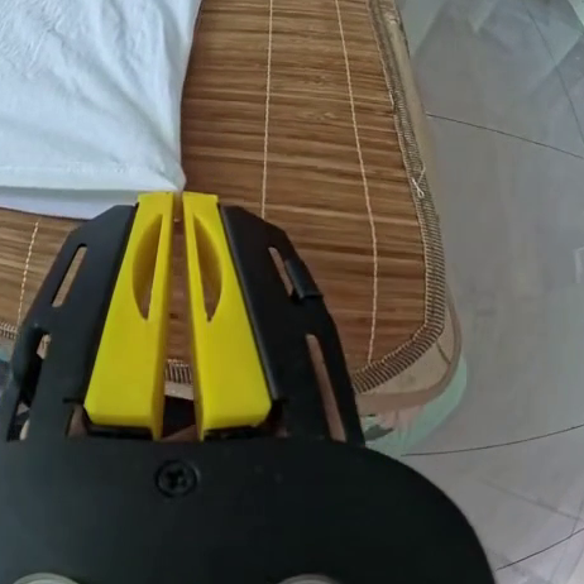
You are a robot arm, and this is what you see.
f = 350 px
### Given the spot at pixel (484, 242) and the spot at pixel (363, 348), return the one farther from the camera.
the spot at pixel (484, 242)

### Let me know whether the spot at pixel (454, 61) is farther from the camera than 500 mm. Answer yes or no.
yes

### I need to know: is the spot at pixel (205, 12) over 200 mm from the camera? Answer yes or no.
yes

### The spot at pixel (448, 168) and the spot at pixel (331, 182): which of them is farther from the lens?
the spot at pixel (448, 168)

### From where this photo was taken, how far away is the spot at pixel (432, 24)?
1034 mm

